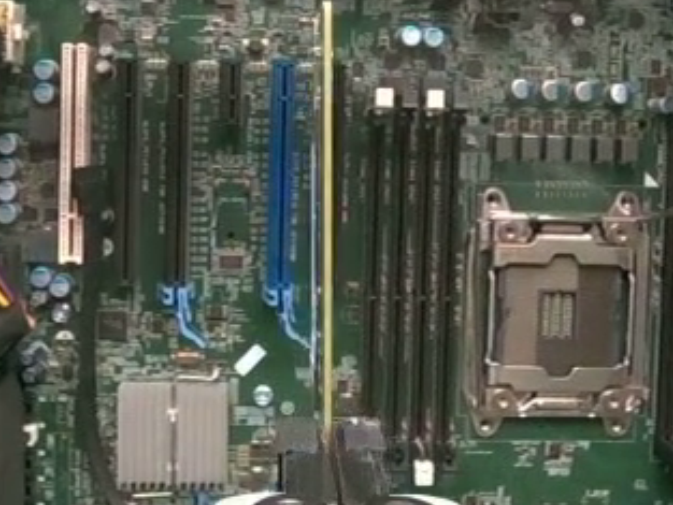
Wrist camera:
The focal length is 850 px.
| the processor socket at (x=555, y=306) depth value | 36 centimetres |
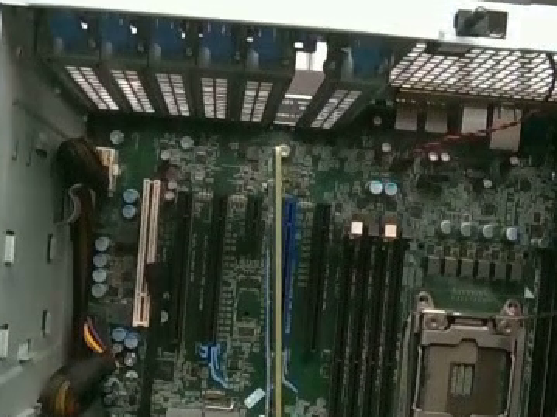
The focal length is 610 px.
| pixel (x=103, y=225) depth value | 36 centimetres |
